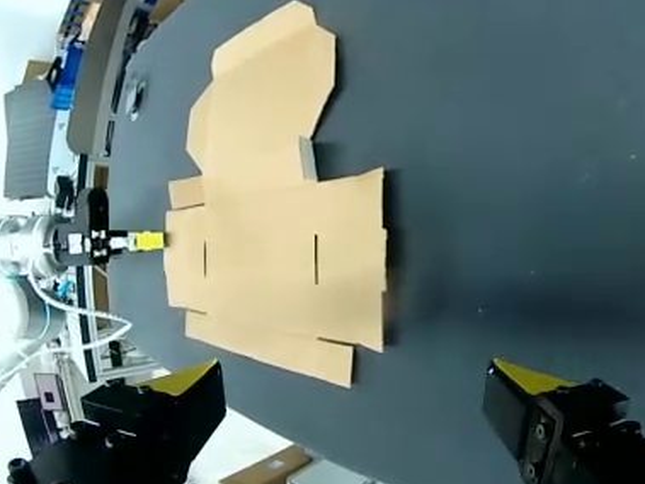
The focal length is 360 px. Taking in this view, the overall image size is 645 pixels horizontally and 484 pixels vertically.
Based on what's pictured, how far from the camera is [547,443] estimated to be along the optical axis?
0.203 ft

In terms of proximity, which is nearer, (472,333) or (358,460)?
(472,333)

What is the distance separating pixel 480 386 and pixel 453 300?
0.216 ft

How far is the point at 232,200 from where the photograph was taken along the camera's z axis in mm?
407

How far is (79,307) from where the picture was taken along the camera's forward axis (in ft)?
4.014

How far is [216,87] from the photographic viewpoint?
445 millimetres

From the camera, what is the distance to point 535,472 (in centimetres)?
6.4

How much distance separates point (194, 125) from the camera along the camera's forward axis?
479mm

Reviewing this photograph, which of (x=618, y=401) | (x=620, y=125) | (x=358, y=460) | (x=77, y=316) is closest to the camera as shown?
(x=618, y=401)

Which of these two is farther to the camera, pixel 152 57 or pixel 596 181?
pixel 152 57

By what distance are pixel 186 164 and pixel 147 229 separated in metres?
0.176

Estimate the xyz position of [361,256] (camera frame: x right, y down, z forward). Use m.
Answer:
(0.031, 0.011, 0.285)

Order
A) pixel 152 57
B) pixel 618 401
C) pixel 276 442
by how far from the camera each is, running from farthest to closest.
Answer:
pixel 276 442 > pixel 152 57 > pixel 618 401

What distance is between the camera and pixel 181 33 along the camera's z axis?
561mm

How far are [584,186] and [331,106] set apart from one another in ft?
0.737

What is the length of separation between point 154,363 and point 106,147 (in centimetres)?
120.1

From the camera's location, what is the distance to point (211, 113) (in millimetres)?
448

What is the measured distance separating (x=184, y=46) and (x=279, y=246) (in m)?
0.447

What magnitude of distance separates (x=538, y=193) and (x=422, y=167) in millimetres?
88

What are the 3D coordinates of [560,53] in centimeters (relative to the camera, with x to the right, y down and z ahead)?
(16.0, -13.1, 18.1)

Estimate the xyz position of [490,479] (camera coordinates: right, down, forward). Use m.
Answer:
(0.125, 0.184, 0.209)

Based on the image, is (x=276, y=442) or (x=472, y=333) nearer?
(x=472, y=333)

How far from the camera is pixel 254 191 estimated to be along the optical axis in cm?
37.9
